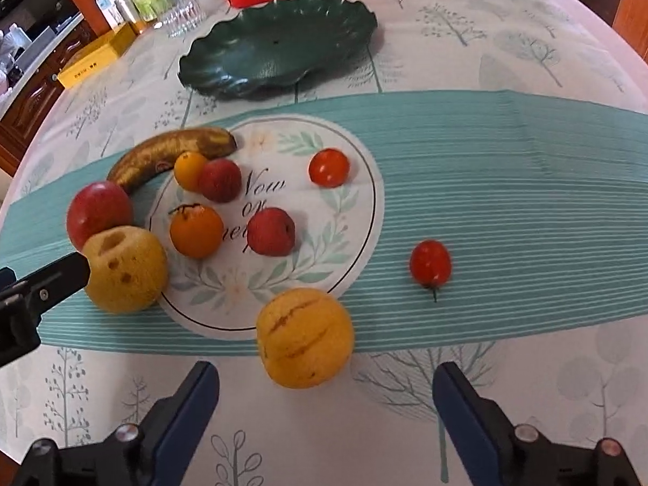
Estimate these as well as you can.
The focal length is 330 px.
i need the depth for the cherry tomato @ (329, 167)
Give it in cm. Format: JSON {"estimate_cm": 22.1}
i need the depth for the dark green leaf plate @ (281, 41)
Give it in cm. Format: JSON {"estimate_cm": 32.2}
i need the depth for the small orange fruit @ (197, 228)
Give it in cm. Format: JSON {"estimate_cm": 21.4}
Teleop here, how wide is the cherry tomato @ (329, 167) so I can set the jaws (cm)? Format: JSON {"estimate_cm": 2.9}
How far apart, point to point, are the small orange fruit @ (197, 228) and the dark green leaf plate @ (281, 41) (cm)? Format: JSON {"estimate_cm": 27.6}
